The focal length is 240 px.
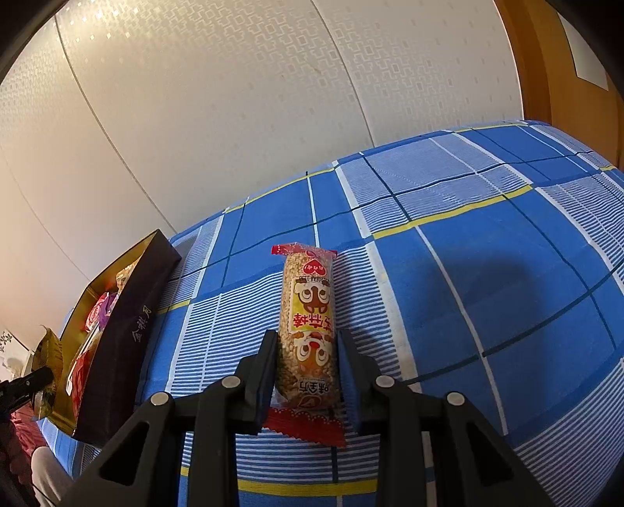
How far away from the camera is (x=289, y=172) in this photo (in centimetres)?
36.3

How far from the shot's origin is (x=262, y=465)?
89mm

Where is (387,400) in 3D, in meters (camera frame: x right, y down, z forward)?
(0.026, 0.042, 0.066)

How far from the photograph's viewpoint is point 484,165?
6.95 inches

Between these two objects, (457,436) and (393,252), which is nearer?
(457,436)

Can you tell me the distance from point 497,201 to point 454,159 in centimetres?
8.9

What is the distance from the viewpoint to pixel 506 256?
110 mm

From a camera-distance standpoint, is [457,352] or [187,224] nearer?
[457,352]

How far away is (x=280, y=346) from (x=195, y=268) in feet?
0.638

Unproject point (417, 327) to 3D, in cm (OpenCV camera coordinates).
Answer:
(5.8, 2.9, 11.2)

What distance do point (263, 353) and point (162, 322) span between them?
179 millimetres

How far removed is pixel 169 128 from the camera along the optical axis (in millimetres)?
291

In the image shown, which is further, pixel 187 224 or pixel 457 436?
pixel 187 224

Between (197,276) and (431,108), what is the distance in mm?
421

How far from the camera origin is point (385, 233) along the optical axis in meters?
0.171

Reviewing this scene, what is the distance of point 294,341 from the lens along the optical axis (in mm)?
106

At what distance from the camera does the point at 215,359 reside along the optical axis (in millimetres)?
152

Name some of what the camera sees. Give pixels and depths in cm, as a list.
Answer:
- rice-puff bar (308,324): 11.0 cm
- blue checked cloth (487,273): 11.1 cm
